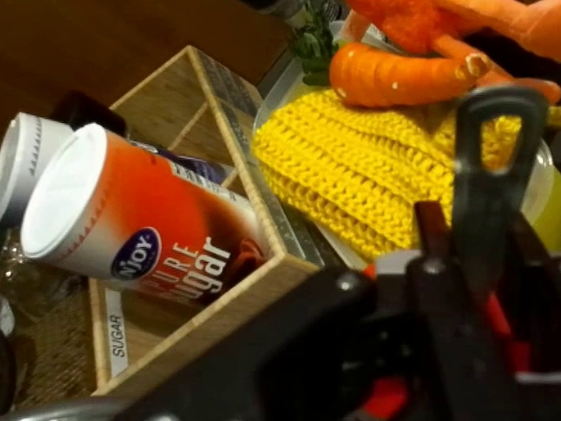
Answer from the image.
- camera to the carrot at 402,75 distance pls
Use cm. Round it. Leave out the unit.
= 31
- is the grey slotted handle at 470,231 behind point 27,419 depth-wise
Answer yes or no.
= no
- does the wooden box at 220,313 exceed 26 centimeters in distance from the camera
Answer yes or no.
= yes
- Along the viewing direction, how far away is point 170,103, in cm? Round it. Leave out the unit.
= 58
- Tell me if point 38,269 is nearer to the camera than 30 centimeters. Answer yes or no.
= no
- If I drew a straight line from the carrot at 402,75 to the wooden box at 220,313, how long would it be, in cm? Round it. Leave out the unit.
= 17
